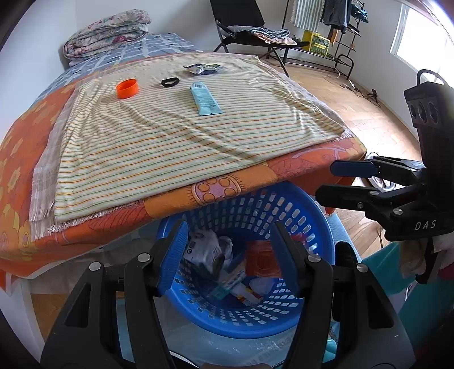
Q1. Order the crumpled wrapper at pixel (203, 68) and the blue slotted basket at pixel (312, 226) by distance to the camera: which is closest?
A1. The blue slotted basket

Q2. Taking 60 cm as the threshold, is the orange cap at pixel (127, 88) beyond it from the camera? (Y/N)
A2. N

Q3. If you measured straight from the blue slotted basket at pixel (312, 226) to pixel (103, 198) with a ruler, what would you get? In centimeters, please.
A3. 30 cm

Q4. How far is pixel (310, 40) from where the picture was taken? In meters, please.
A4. 1.41 m

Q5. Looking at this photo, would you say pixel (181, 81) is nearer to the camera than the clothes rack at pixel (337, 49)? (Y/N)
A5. Y

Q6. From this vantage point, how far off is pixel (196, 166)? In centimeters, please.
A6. 21 cm

